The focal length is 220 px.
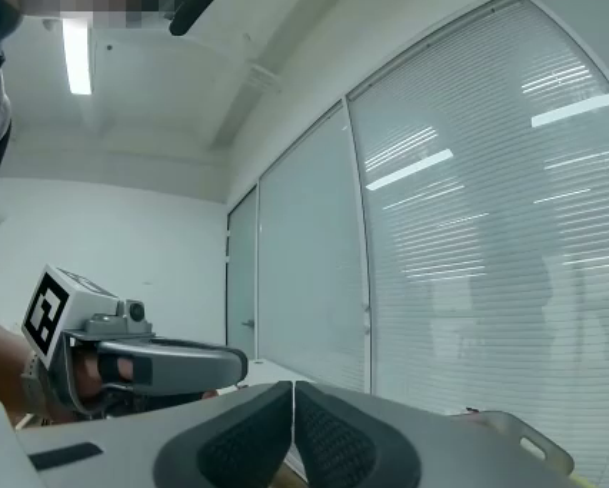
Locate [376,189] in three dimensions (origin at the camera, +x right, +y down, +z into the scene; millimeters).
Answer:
(327, -250, 964)

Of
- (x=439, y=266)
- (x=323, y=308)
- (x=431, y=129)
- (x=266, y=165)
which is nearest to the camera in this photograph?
(x=439, y=266)

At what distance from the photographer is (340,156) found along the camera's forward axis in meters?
1.167

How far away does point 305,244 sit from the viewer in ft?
4.290

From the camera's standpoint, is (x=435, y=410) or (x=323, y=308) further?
(x=323, y=308)

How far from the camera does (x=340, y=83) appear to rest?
1.241 meters

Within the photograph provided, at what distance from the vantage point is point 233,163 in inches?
107.50

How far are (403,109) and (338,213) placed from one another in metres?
0.594

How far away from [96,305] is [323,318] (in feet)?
3.442

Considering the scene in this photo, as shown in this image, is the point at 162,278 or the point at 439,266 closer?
the point at 439,266

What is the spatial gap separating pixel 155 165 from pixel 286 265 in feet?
7.382

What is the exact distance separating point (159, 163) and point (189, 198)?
60.2cm

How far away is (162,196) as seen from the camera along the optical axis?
7.515 feet

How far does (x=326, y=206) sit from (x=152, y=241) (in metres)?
2.047

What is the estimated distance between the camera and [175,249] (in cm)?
224.3

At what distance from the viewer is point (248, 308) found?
1856 mm

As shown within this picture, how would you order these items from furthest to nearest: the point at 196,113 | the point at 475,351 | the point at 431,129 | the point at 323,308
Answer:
the point at 196,113
the point at 323,308
the point at 431,129
the point at 475,351

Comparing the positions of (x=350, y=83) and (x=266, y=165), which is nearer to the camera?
(x=350, y=83)

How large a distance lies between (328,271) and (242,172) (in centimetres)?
180.2

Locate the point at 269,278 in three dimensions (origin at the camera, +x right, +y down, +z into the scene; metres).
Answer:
(-0.263, 0.257, 1.592)

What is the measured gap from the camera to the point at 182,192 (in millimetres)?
2451

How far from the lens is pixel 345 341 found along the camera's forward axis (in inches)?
37.08

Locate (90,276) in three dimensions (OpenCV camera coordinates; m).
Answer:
(-2.209, 0.271, 1.636)
